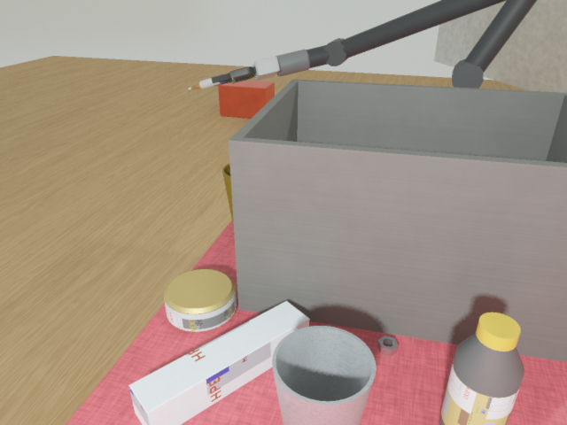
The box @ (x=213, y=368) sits 17 inches from the camera.
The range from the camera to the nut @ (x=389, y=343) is 20 inches.
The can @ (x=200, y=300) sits 21 inches from the camera.
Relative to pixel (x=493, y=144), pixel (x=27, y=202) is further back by 58 inches.
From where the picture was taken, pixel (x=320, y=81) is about 28 inches away.
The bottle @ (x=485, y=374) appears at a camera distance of 14 inches.
